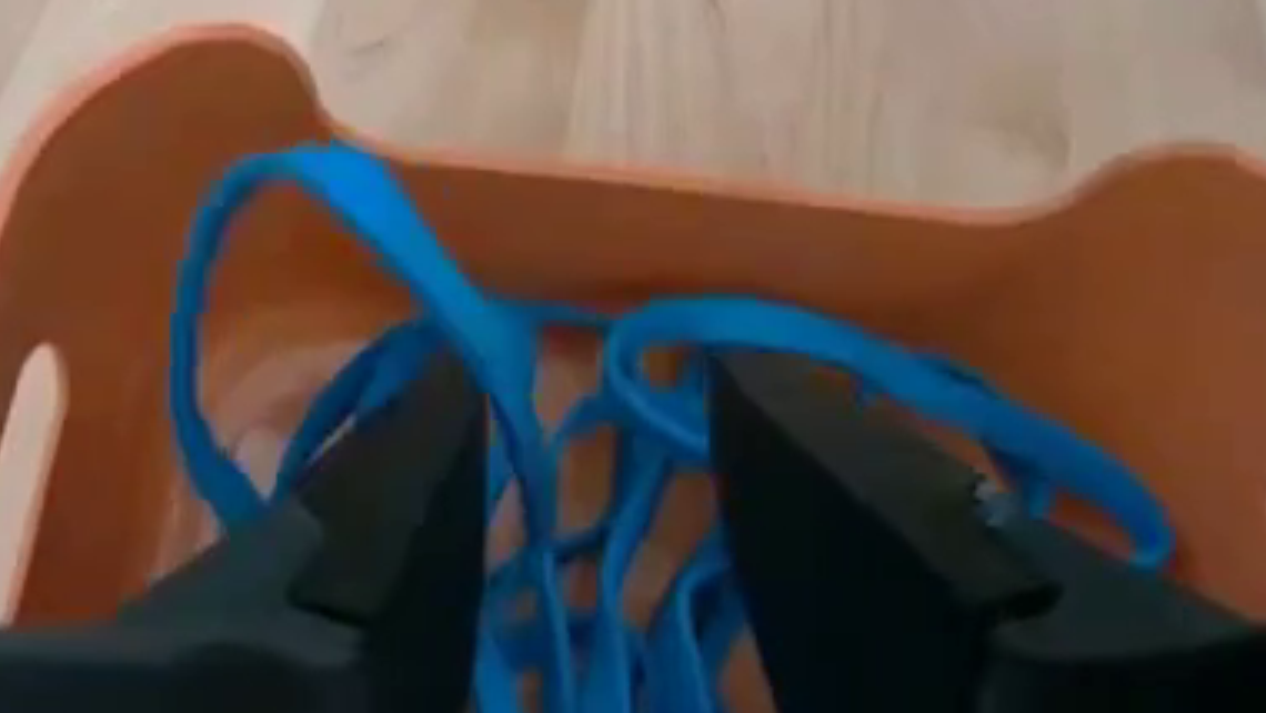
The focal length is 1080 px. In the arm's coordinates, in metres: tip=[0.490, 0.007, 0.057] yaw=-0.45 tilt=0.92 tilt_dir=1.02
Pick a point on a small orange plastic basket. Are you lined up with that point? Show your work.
Small orange plastic basket: at (1174, 308)
Going straight down, the gripper lands at: (538, 525)
Gap right in the image ≈ 0.079 m
Gap up in the image ≈ 0.024 m
Image right, in the arm's axes = (cos(yaw), sin(yaw)) = (cos(-0.45), sin(-0.45)) = (0.900, -0.435)
Image up, in the arm's axes = (-sin(yaw), cos(yaw)) = (0.435, 0.900)
Move = gap right × image right + gap up × image up = 0.079 × (0.900, -0.435) + 0.024 × (0.435, 0.900) = (0.082, -0.013) m
Target = tip + move = (0.490, 0.007) + (0.082, -0.013) = (0.572, -0.006) m
Distance to move = √(0.082² + (-0.013)²) = 0.083 m
Lined up (within 0.02 m)? 0.083 ≥ 0.02, so no
